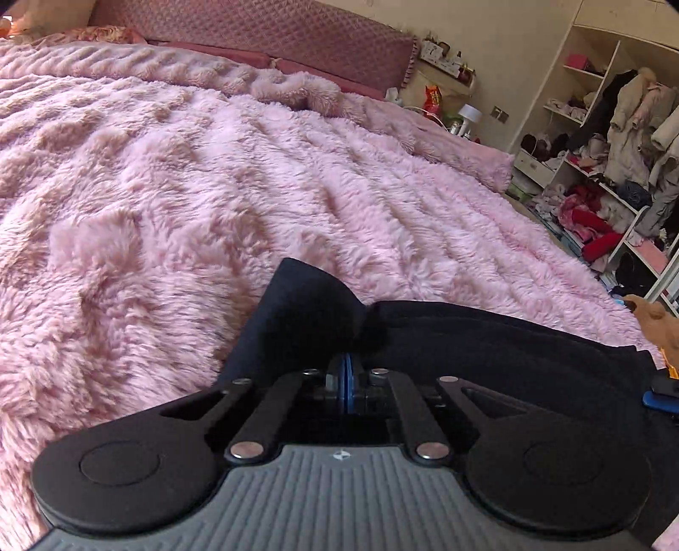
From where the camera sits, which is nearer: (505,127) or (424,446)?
(424,446)

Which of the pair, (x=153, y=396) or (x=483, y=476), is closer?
(x=483, y=476)

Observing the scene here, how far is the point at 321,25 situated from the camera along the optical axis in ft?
4.681

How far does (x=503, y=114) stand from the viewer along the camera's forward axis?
2.059 m

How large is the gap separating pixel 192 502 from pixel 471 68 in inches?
97.08

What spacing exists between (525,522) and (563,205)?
7.565 ft

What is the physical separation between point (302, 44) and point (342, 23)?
0.286 m

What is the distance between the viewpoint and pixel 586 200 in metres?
1.601

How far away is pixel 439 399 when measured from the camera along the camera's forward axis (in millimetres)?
86

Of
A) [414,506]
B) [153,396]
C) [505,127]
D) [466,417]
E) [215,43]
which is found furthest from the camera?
[505,127]

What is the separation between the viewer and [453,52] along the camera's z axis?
166.0 cm

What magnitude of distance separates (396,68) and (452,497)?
209.9cm

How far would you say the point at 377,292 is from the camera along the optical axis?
205 mm

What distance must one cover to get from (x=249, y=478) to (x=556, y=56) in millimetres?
3134

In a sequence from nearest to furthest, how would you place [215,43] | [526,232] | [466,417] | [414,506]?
[414,506], [466,417], [526,232], [215,43]

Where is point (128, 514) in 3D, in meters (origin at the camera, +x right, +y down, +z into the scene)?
(-0.036, 0.040, 0.034)

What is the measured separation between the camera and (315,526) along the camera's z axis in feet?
0.133

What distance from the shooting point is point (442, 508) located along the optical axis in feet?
0.141

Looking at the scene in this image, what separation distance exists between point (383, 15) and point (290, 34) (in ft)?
2.289

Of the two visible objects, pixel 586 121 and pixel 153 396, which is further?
pixel 586 121

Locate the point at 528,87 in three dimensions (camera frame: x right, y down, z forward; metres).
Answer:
(1.537, -1.599, 1.896)

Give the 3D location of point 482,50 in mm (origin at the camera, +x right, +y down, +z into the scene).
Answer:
(1060, -1728, 1716)

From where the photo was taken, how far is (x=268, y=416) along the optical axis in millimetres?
74
